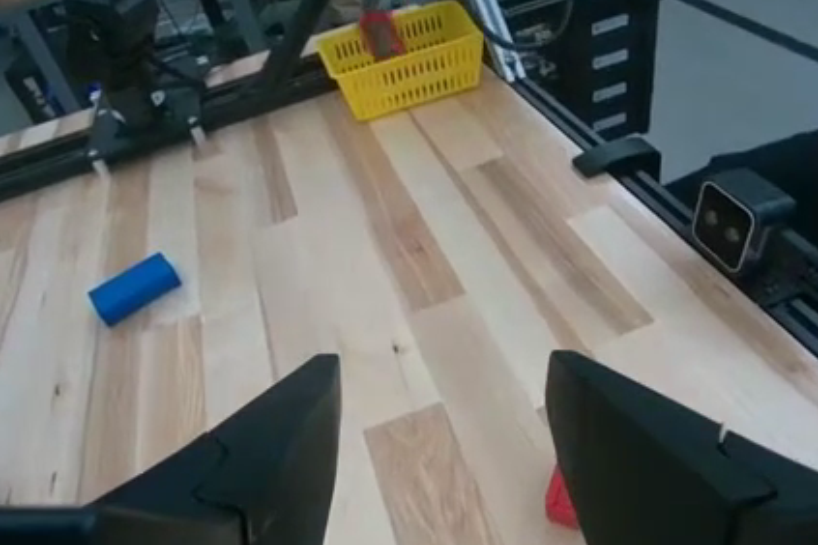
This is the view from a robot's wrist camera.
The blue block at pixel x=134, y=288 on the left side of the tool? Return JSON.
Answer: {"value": true}
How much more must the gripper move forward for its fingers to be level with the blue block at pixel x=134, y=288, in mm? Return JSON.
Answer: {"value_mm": 336}
